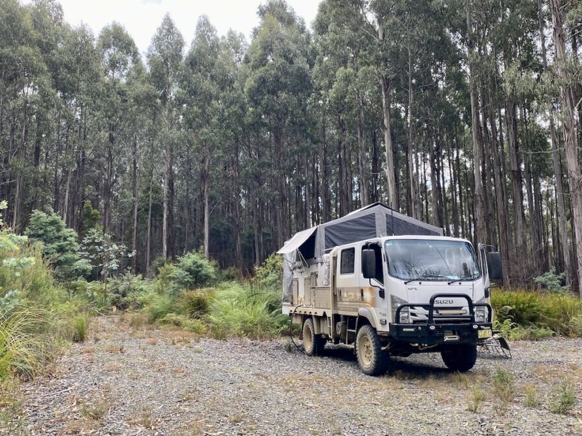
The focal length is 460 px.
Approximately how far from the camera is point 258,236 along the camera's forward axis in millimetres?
39870

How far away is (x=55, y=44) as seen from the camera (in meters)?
32.4

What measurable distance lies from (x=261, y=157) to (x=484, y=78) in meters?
19.8

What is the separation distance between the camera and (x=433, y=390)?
613cm

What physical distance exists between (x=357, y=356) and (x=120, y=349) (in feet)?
14.7

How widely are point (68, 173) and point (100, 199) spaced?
1092 centimetres

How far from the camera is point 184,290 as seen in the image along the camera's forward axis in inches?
636

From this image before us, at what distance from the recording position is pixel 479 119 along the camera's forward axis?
22538 millimetres

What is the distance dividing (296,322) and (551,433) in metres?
6.57

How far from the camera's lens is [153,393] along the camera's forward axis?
5.42 meters

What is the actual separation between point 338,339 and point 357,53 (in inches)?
779

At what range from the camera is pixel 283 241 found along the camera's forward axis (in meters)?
34.1

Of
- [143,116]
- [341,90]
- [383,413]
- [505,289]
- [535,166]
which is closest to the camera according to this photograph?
[383,413]

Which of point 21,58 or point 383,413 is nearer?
point 383,413

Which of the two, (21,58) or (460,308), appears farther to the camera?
(21,58)

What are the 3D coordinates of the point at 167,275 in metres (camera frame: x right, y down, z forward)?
(-5.59, 2.59, 20.56)

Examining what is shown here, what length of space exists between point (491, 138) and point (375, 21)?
338 inches

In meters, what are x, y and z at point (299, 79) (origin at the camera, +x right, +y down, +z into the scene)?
(0.63, -10.00, 32.95)

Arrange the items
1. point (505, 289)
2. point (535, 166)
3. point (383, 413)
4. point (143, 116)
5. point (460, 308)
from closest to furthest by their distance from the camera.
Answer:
1. point (383, 413)
2. point (460, 308)
3. point (505, 289)
4. point (535, 166)
5. point (143, 116)

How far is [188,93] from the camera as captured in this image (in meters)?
35.7

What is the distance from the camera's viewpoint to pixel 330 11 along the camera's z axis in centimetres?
2498

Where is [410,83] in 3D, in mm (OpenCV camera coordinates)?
(6146, -6957, 23784)

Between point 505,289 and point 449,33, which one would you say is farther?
point 449,33
